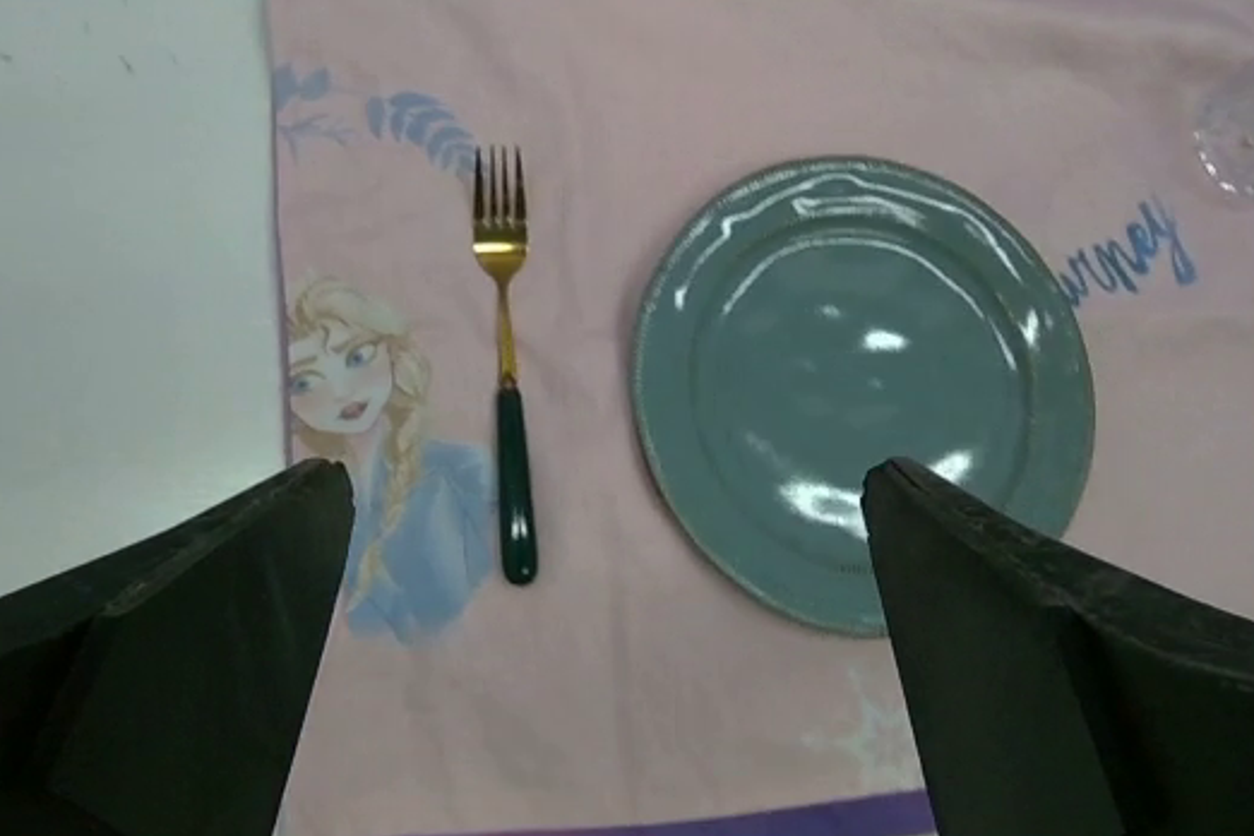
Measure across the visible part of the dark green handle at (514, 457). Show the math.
Physical size ~ 8.4 cm
Endpoints: (511, 385), (520, 584)
Apparent size = sqrt((520 - 511)**2 + (584 - 385)**2) = 199 px
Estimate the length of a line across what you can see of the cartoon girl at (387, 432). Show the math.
Physical size ~ 15.1 cm
Endpoints: (346, 286), (442, 626)
Apparent size = sqrt((442 - 346)**2 + (626 - 286)**2) = 353 px
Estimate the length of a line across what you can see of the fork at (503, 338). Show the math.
Physical size ~ 19.6 cm
Endpoints: (498, 147), (511, 582)
Apparent size = sqrt((511 - 498)**2 + (582 - 147)**2) = 435 px
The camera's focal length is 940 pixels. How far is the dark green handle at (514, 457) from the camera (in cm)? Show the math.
Depth = focal length * physical size / apparent size = 940 * 8.4 / 199 = 39.7 cm
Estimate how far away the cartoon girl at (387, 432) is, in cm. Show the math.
Depth = focal length * physical size / apparent size = 940 * 15.1 / 353 = 40.2 cm
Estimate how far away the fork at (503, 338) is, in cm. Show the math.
Depth = focal length * physical size / apparent size = 940 * 19.6 / 435 = 42.4 cm
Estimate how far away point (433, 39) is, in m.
0.44
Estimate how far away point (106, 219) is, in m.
0.40
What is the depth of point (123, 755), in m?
0.09
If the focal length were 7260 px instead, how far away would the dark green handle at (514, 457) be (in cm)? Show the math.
Depth = focal length * physical size / apparent size = 7260 * 8.4 / 199 = 306.5 cm
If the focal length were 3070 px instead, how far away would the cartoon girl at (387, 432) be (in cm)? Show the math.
Depth = focal length * physical size / apparent size = 3070 * 15.1 / 353 = 131.3 cm
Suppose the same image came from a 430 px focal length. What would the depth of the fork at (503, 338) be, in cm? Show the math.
Depth = focal length * physical size / apparent size = 430 * 19.6 / 435 = 19.4 cm
